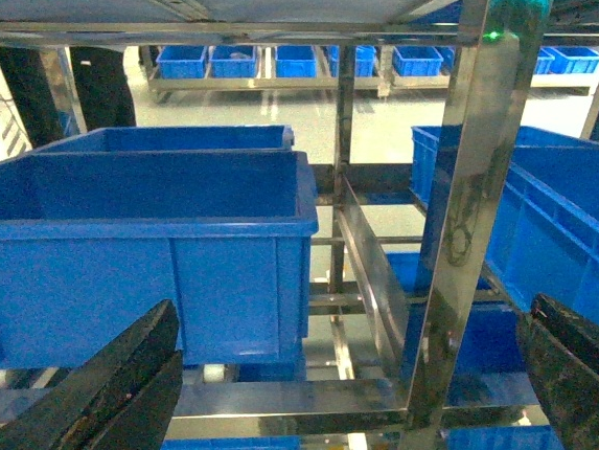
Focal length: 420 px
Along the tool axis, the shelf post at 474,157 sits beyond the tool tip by 18.7 cm.
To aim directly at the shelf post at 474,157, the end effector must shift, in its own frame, down.
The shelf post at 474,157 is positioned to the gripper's right.
